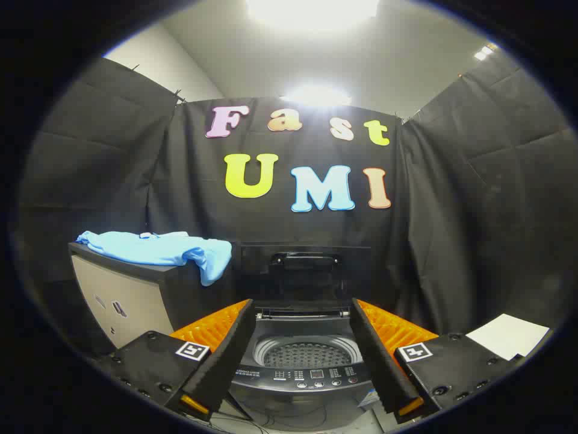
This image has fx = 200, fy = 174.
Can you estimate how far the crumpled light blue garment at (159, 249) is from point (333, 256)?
About 16.1 inches
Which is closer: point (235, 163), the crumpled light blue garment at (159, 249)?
The crumpled light blue garment at (159, 249)
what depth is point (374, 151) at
About 46.3 inches
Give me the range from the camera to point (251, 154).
About 45.7 inches
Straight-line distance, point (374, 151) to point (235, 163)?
About 35.6 inches
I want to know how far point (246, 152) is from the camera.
About 45.8 inches
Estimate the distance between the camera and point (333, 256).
About 19.4 inches
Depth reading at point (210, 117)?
About 45.9 inches
